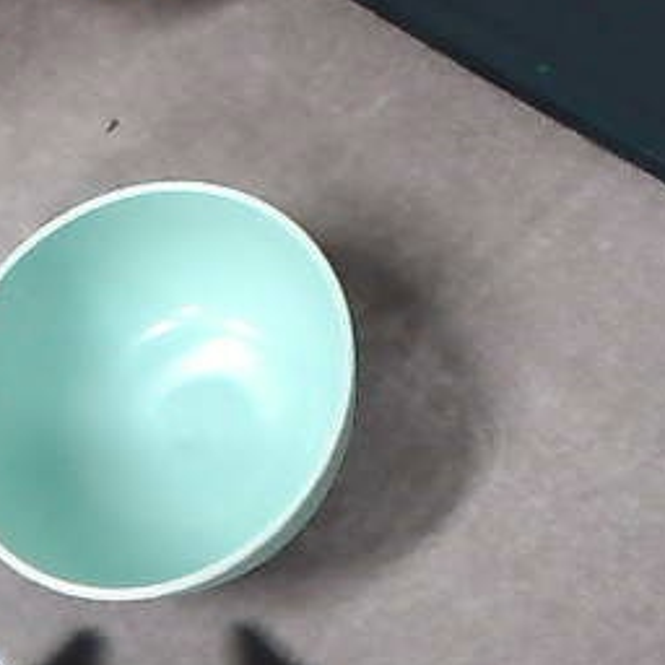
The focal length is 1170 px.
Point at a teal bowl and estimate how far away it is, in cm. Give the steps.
Pixel: (149, 398)
Edges: (146, 185), (146, 596)
Size in the image = 596 - 185 = 411 px
Real size ≈ 11.6 cm
Distance = focal length × real size / size in the image = 1170 × 11.6 / 411 = 33.0 cm
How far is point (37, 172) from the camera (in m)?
0.42
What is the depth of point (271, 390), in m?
0.35
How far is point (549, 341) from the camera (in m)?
0.33
